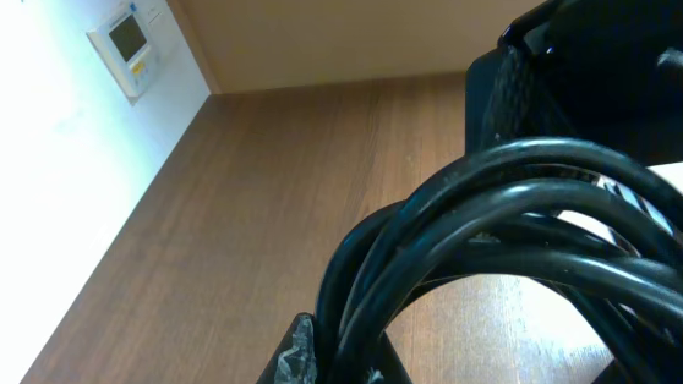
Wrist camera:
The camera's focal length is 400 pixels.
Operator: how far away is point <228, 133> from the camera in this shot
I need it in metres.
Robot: Approx. 0.824 meters.
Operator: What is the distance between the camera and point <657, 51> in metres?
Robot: Approx. 0.115 meters.
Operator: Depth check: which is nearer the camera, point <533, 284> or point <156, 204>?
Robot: Point <533, 284>.
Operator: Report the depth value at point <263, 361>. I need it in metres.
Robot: Approx. 0.463 meters.
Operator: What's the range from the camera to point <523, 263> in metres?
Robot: Approx. 0.073 meters.
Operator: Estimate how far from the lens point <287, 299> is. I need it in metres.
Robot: Approx. 0.516 meters.
